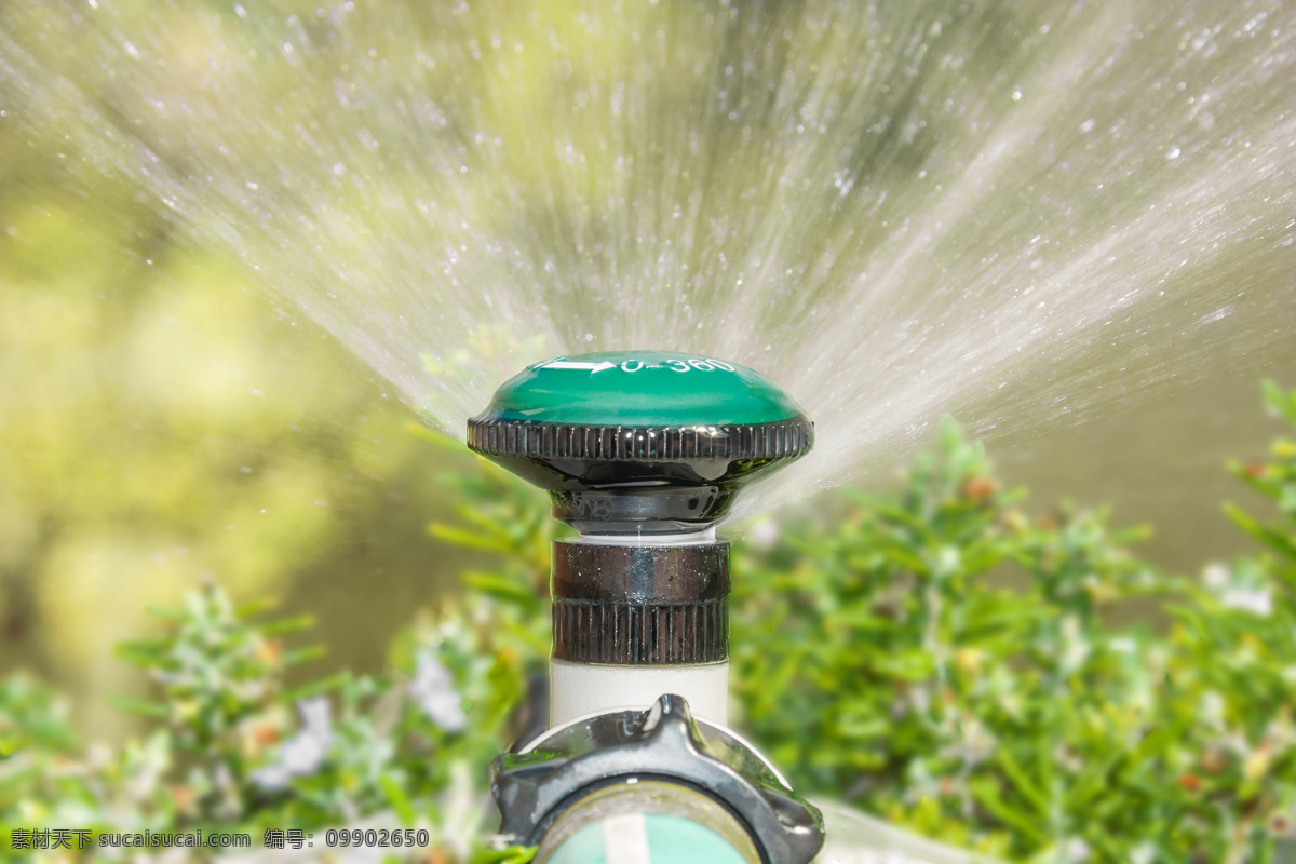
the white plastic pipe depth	273 millimetres
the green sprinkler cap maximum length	51 millimetres
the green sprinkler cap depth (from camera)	257 millimetres
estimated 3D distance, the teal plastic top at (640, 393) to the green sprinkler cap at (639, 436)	8 millimetres
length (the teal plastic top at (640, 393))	44 millimetres
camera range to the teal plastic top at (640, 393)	261 millimetres
